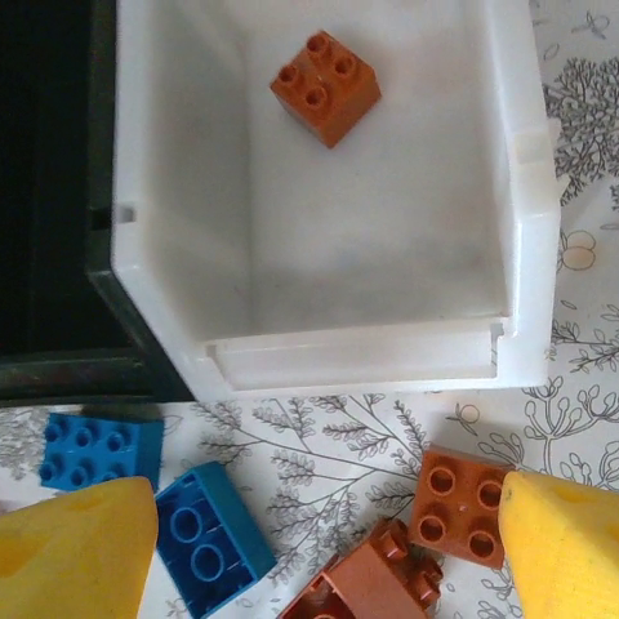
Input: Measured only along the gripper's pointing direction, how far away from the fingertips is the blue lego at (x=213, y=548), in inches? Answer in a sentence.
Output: Only counting the approach direction, the blue lego at (x=213, y=548) is forward of the fingertip plane by 2.5 inches.
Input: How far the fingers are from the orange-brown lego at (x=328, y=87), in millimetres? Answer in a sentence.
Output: The distance separating the orange-brown lego at (x=328, y=87) from the fingertips is 164 millimetres.
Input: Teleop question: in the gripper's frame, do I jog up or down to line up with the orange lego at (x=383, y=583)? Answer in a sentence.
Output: In gripper coordinates, pointing straight at the orange lego at (x=383, y=583) requires the gripper to move down.
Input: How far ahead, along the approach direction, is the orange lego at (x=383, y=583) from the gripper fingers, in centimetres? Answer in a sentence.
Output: The fingertips would draw even with the orange lego at (x=383, y=583) after a forward move of 3.7 centimetres.
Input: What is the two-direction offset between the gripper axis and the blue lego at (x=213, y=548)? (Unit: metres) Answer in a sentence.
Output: In the gripper's frame, pointing the fingers straight at the blue lego at (x=213, y=548) calls for a shift of 0.041 metres to the left and 0.088 metres down.
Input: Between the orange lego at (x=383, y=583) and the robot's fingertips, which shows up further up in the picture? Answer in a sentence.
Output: In the picture, the robot's fingertips appear further up.
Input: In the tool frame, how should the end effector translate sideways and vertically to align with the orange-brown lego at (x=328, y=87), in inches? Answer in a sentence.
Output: To line the gripper up with the orange-brown lego at (x=328, y=87) in its own frame, it should move 0.1 inches to the right and 2.7 inches up.
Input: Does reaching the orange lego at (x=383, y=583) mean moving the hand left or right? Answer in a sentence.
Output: To reach the orange lego at (x=383, y=583), the hand has to go right.
